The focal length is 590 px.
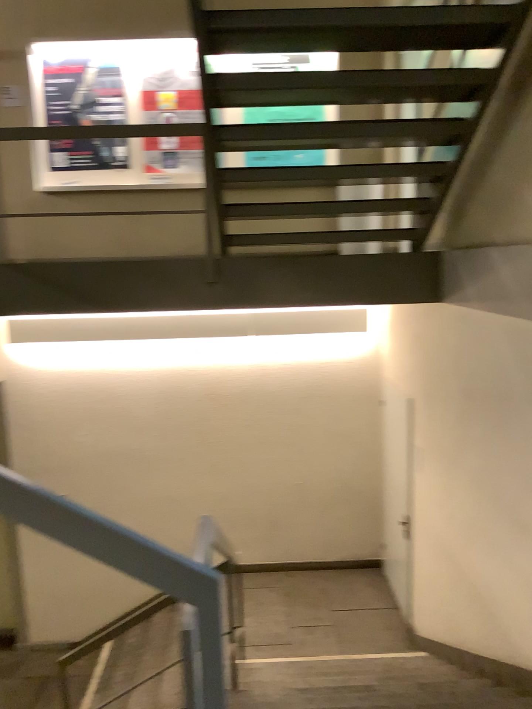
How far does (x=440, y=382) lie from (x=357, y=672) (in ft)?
5.97

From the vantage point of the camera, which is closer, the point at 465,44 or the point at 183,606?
the point at 183,606

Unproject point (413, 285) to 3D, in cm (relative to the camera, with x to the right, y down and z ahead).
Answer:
(103, -43, 410)

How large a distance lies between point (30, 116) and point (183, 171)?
3.34ft

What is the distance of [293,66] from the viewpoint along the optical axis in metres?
2.84

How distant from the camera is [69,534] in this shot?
1.21m

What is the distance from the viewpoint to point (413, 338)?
4098 millimetres

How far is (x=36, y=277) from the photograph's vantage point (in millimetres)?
4082

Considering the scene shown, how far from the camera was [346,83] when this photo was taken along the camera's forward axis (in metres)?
2.84

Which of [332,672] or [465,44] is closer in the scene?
[465,44]

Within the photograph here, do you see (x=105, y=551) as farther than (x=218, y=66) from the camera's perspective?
No

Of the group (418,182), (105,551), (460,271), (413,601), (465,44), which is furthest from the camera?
(413,601)

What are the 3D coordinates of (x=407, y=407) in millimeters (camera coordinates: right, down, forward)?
(1071, 454, 4430)

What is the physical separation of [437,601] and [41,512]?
3.11m

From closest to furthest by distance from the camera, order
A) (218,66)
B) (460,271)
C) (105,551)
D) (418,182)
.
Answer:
1. (105,551)
2. (218,66)
3. (418,182)
4. (460,271)

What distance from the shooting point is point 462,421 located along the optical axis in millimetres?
3803

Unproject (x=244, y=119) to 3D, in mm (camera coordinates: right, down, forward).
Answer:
(-112, -1214, 3141)

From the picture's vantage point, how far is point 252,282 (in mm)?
4129

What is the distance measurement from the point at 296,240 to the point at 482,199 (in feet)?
4.00

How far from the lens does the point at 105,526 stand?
125 centimetres

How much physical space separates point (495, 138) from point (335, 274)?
51.9 inches

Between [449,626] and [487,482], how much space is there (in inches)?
36.3

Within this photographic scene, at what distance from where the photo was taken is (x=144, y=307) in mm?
4027
